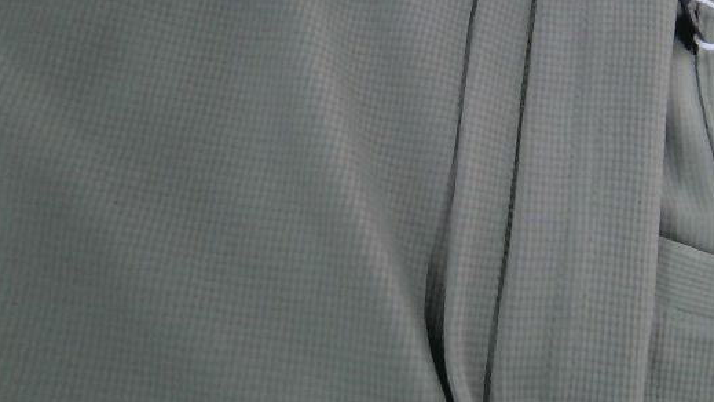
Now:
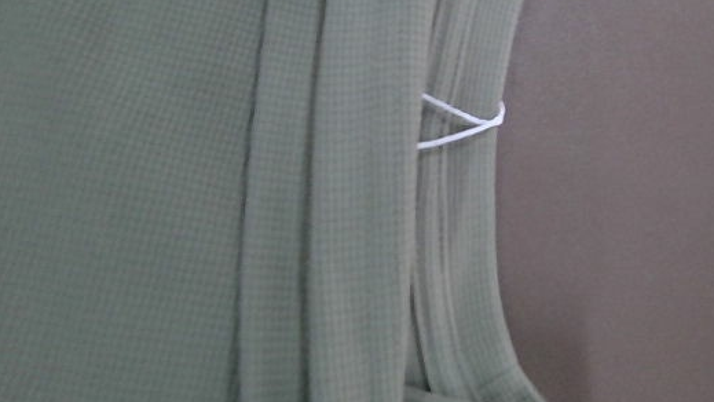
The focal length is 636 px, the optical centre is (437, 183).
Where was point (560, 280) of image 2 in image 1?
out of view
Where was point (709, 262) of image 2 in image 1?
out of view
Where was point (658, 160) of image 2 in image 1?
out of view
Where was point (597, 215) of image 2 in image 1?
out of view
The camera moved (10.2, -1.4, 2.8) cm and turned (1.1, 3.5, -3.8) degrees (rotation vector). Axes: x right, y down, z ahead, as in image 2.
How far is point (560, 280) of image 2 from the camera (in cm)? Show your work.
In image 1: out of view, so can't triangulate
Estimated depth ≈ 18.6 cm
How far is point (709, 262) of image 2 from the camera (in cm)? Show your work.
In image 1: out of view, so can't triangulate
Estimated depth ≈ 19.9 cm
